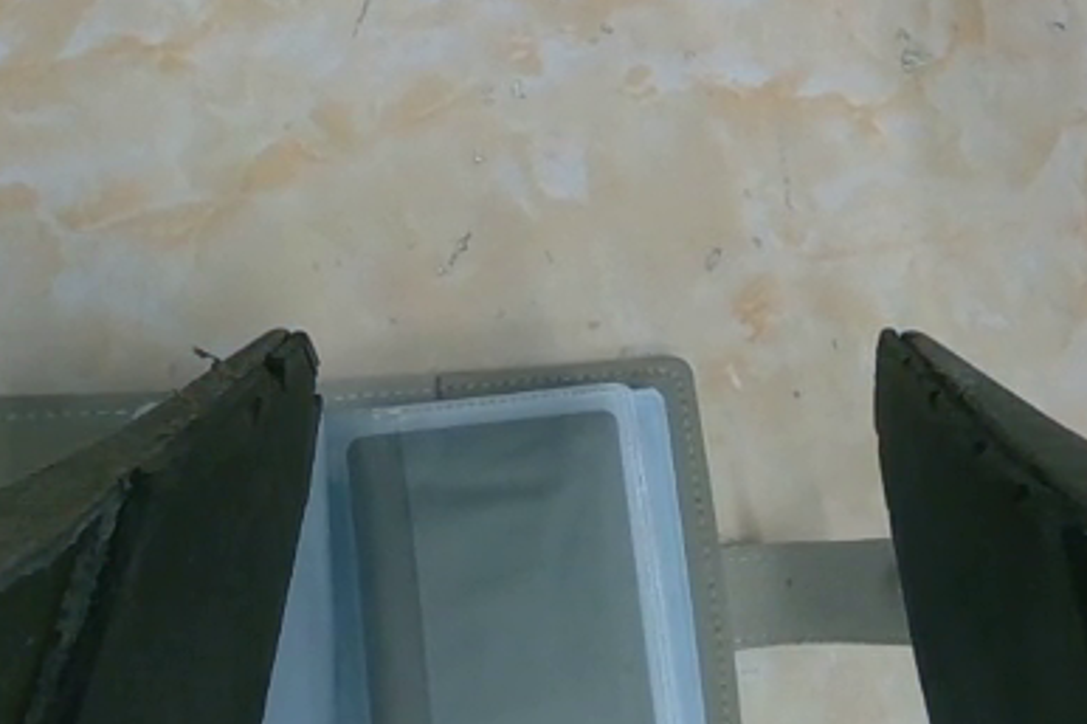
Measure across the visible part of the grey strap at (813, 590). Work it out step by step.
True size ≈ 1.9 cm
Edges: (812, 544), (816, 640)
Apparent size = √((816 - 812)² + (640 - 544)²) = 96 px
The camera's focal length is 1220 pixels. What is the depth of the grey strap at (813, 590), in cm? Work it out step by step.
Depth = focal length · true size / apparent size = 1220 · 1.9 / 96 = 24.1 cm
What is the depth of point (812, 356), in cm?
28.5
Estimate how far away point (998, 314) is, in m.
0.31
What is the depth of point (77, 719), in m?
0.08
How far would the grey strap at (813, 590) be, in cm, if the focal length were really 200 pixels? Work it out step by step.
Depth = focal length · true size / apparent size = 200 · 1.9 / 96 = 4.0 cm
